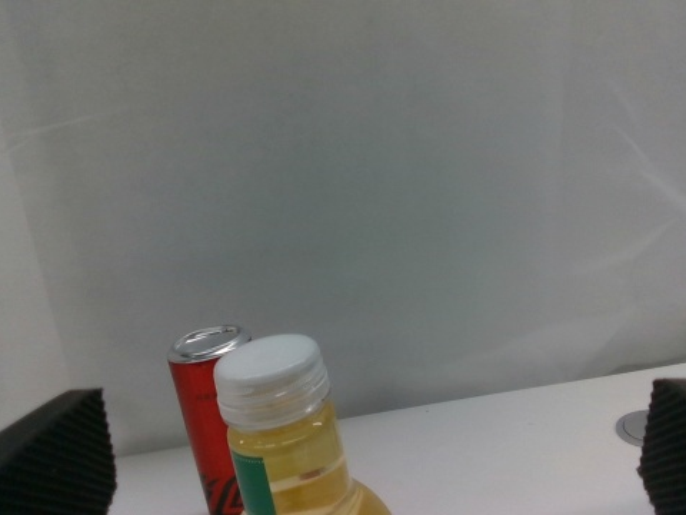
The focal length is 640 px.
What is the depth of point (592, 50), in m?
0.566
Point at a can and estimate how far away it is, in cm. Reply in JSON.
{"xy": [206, 344], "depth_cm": 44.1}
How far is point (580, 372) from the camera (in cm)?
64.5
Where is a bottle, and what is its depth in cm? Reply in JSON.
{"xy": [276, 406], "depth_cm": 21.9}
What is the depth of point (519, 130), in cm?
57.9
